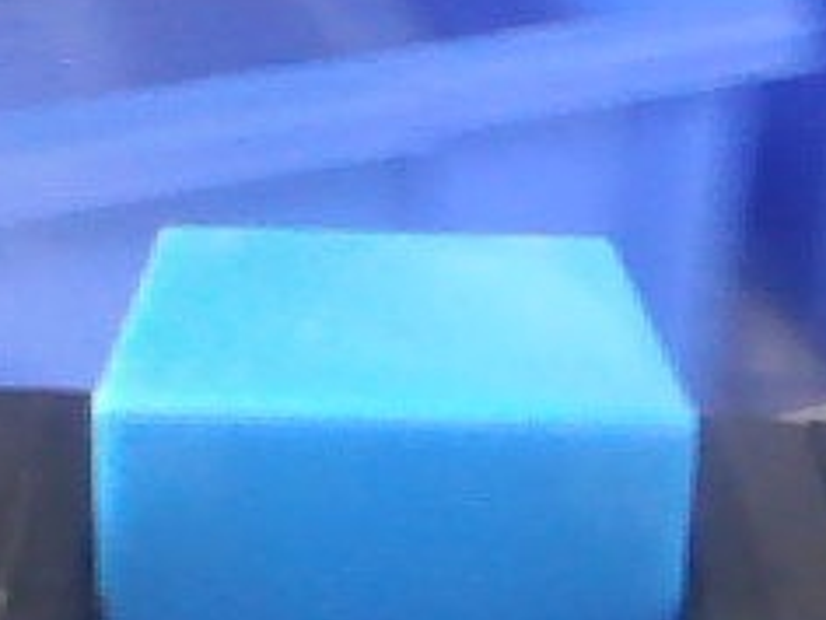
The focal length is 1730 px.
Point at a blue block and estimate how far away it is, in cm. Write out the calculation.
Position in the image: (397, 460)
Endpoints: (99, 570), (680, 583)
Apparent size = sqrt((680 - 99)^2 + (583 - 570)^2) = 581 px
True size ≈ 3.4 cm
Distance from the camera = focal length * true size / apparent size = 1730 * 3.4 / 581 = 10.1 cm
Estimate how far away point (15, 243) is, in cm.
40.2
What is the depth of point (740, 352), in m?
0.671
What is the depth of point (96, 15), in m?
0.775
